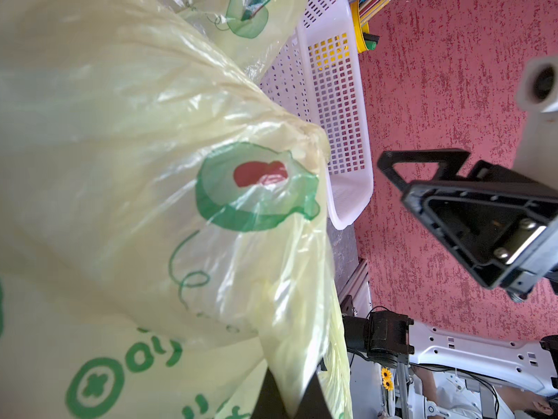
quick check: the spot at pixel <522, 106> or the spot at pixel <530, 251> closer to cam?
the spot at pixel <530, 251>
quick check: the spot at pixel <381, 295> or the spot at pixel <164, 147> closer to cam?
the spot at pixel <164, 147>
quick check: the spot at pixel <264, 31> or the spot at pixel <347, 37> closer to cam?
the spot at pixel <264, 31>
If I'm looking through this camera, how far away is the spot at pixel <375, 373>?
760 mm
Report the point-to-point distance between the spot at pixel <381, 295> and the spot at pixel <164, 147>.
858 mm
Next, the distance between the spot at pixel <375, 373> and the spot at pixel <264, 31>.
921 mm
